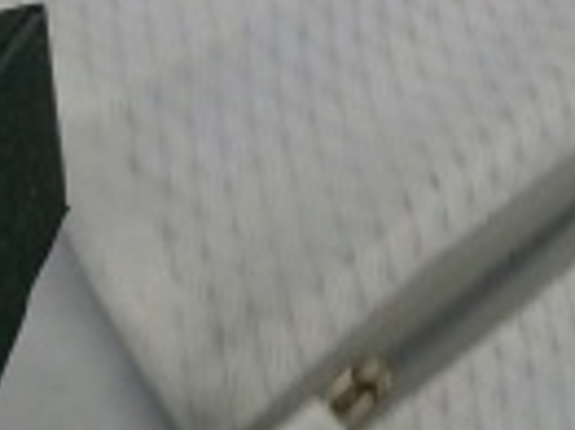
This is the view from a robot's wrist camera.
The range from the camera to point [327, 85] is 0.189 m.
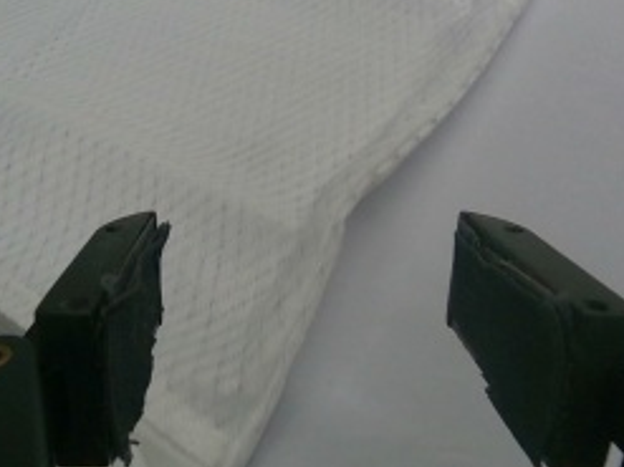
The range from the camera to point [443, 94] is 0.226 m.
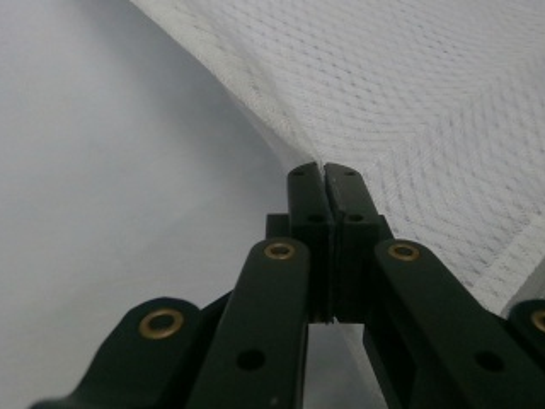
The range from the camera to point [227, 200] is 0.136 m.
